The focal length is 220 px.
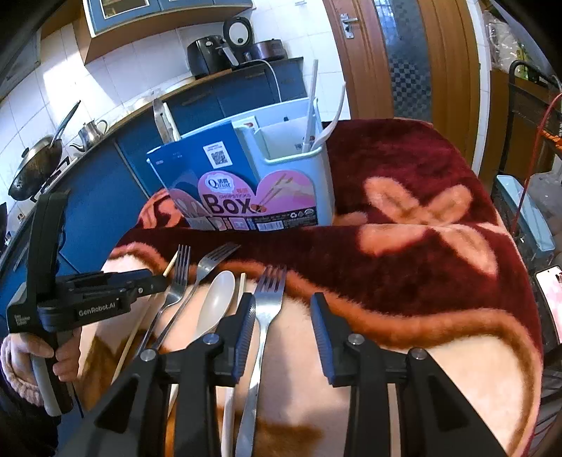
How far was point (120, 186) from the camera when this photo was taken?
0.555 meters

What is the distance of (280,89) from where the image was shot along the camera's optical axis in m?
1.028

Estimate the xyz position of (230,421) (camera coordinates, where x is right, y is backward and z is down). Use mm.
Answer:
(-34, -105, 119)

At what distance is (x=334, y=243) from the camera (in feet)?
0.619

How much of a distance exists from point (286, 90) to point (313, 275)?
51.52 inches

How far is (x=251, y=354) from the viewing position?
0.141 meters

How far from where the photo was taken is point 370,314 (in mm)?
137

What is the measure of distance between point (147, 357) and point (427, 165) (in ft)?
1.099

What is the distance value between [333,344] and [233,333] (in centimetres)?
4.2

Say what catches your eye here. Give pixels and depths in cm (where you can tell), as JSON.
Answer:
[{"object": "white straw", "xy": [311, 102], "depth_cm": 16.1}, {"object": "spoon", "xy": [216, 302], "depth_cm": 17.1}, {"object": "metal fork", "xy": [267, 302], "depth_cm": 16.4}, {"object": "wooden door", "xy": [404, 60]}, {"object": "metal utensil", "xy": [162, 120], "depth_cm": 21.1}]

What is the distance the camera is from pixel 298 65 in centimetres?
106.8

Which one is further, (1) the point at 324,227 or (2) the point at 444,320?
(1) the point at 324,227

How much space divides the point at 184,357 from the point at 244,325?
33mm

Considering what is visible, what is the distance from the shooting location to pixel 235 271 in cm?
19.6

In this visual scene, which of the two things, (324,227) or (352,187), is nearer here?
(324,227)

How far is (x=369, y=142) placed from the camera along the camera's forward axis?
0.305 meters

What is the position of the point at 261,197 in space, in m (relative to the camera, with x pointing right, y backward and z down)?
(-0.018, -0.189, -0.041)

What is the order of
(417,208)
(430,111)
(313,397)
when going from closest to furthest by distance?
1. (313,397)
2. (417,208)
3. (430,111)
